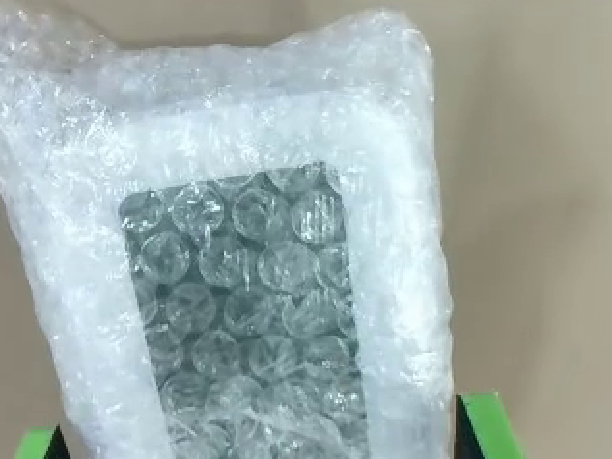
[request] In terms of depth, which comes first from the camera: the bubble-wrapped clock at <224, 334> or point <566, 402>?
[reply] Looks like the bubble-wrapped clock at <224, 334>.
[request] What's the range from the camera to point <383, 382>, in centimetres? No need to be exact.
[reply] It's roughly 14 centimetres from the lens.
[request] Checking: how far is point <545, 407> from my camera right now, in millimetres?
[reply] Somewhere near 213 millimetres.
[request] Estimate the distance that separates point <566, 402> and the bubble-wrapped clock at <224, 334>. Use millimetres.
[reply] Around 137 millimetres.
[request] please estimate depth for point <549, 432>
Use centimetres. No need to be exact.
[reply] That's 22 centimetres.
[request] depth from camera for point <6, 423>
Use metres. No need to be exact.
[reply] Its depth is about 0.18 metres.
